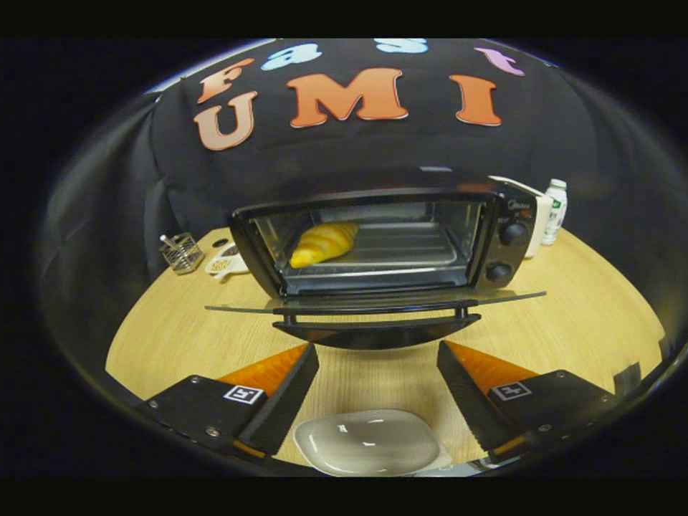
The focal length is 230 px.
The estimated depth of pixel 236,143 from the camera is 75 cm.
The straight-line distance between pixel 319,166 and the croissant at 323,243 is 57 cm.
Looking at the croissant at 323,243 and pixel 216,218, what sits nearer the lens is the croissant at 323,243.
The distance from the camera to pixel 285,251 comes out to 36 cm.
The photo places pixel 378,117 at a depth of 64 cm.
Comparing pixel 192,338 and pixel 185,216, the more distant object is pixel 185,216.
